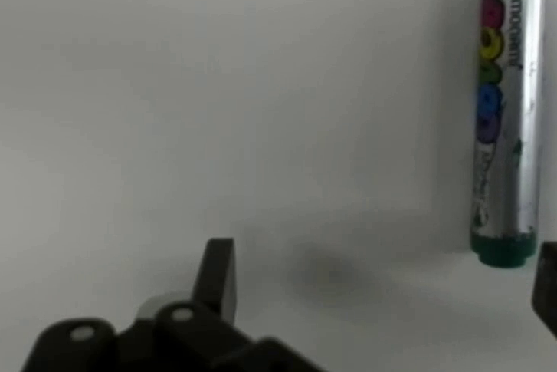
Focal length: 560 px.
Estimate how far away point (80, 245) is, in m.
0.199
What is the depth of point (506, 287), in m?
0.193
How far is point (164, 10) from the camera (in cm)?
17.5
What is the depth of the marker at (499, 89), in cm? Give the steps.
Actual size ~ 1.7 cm
Opposite edges: (477, 88), (541, 92)
Size in pixels = sqrt((541 - 477)**2 + (92 - 88)**2) = 64 px
Distance = focal length * actual size / size in pixels = 560 * 1.7 / 64 = 14.9 cm
